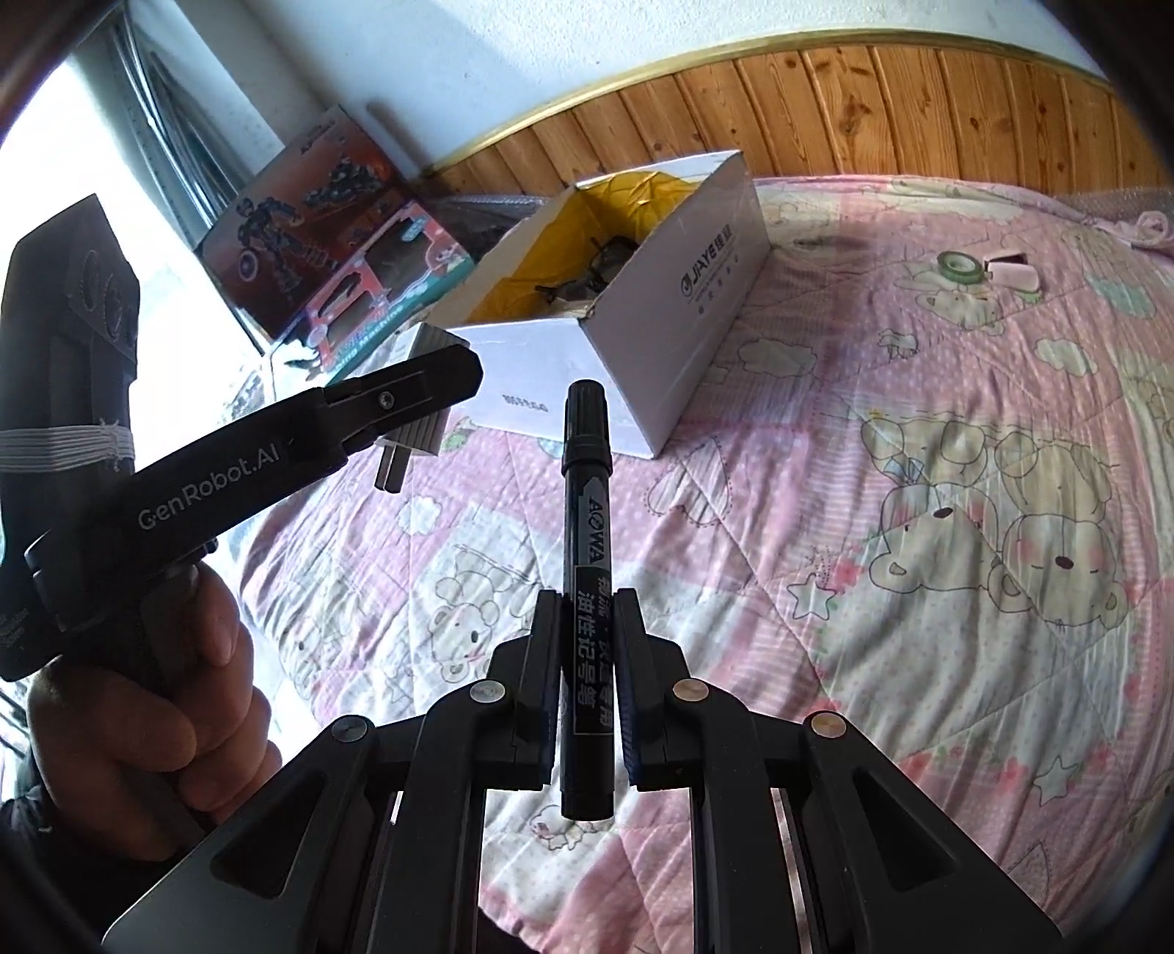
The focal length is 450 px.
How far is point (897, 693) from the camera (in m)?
0.156
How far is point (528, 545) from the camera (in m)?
0.320
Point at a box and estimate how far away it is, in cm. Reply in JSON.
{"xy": [646, 339], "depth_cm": 27.3}
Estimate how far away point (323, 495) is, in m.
0.535
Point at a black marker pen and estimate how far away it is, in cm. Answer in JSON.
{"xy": [588, 740], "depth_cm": 9.8}
